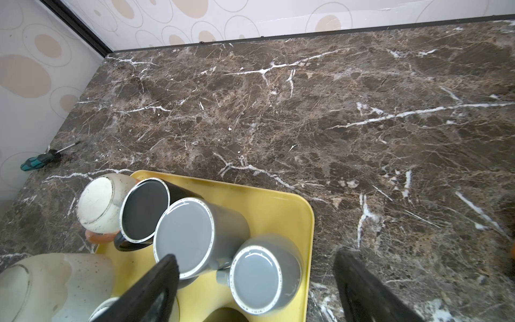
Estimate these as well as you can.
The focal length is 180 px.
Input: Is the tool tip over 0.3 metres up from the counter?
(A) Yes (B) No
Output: B
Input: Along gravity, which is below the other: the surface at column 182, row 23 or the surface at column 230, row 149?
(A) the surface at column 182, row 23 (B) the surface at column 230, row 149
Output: B
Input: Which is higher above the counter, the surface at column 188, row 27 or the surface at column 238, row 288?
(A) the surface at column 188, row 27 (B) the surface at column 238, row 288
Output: B
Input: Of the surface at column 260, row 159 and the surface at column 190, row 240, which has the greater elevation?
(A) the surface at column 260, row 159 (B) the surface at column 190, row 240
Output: B
